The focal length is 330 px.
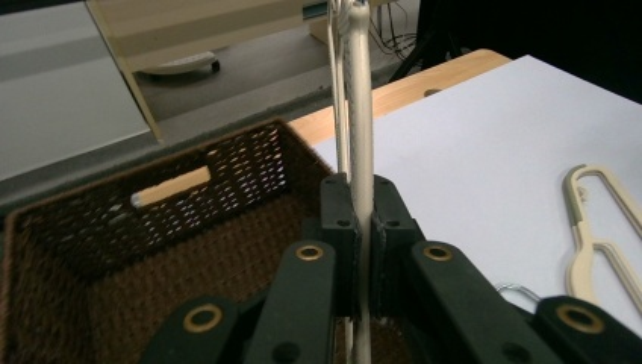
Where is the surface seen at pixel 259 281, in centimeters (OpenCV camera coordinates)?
(-6.6, 10.6, 35.1)

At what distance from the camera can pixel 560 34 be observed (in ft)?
3.368

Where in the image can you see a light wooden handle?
[170, 187]

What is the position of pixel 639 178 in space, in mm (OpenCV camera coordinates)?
(441, -6, 452)

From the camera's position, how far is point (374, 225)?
0.279ft

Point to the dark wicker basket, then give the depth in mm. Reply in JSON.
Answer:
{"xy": [84, 251], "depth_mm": 331}

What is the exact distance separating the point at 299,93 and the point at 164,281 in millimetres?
1472

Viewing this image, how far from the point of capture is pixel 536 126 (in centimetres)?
53.3

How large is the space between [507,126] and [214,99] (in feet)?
4.836

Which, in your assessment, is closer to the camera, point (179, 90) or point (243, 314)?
point (243, 314)

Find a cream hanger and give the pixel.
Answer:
[359,114]

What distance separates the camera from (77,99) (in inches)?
46.32

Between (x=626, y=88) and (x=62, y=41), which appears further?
(x=62, y=41)

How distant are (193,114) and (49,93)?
1.875 feet

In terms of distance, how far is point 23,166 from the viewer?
1.189 meters

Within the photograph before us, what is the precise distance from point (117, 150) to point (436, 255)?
1.570 meters

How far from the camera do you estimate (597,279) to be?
35.4 centimetres

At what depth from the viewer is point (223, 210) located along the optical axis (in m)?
0.402

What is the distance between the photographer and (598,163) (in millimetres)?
474

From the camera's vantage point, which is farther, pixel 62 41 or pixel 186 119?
pixel 186 119
